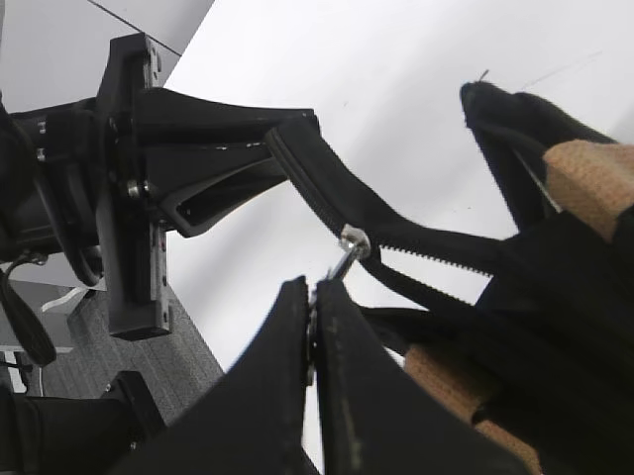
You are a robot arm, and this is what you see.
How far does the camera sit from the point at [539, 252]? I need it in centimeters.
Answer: Around 13.6 cm.
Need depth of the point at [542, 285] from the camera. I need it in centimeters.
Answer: Around 13.1 cm.
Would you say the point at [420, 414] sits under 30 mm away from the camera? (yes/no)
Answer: No
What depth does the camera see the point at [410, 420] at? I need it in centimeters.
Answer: It's roughly 6.6 cm from the lens.
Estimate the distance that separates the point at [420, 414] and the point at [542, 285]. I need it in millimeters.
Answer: Around 79 mm.
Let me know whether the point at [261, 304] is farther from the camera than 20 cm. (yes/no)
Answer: Yes
